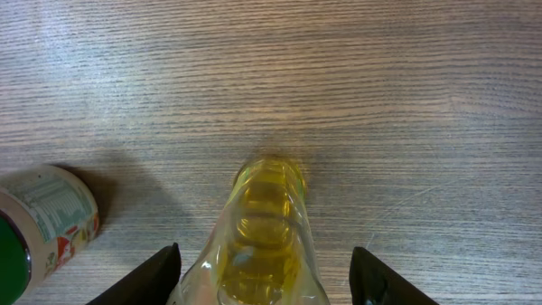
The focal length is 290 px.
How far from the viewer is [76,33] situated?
0.586 feet

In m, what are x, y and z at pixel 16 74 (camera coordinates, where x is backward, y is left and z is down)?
(-0.186, 0.166, -0.051)

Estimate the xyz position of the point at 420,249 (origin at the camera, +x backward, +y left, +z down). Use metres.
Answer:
(-0.195, -0.099, 0.064)

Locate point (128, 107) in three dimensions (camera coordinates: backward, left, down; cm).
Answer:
(-18.6, 9.2, -2.9)

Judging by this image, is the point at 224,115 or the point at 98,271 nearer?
the point at 224,115

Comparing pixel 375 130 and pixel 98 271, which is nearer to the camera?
pixel 375 130

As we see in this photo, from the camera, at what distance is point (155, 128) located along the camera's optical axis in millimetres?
188

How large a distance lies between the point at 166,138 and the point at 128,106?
3.1 cm

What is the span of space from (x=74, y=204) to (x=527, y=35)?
11.12 inches

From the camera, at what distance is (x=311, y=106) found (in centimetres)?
18.0

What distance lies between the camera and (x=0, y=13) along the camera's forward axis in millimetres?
178

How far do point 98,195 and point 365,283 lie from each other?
0.617ft

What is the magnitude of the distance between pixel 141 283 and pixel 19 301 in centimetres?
24.1

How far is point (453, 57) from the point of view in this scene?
17.0cm

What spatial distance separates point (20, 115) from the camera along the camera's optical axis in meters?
0.19

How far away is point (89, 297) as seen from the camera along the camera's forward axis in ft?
0.71

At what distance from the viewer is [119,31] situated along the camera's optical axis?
177mm

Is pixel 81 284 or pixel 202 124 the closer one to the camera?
pixel 202 124

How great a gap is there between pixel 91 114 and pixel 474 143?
242 mm

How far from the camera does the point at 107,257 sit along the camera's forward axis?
209 mm

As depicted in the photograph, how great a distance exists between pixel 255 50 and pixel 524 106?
0.16 metres
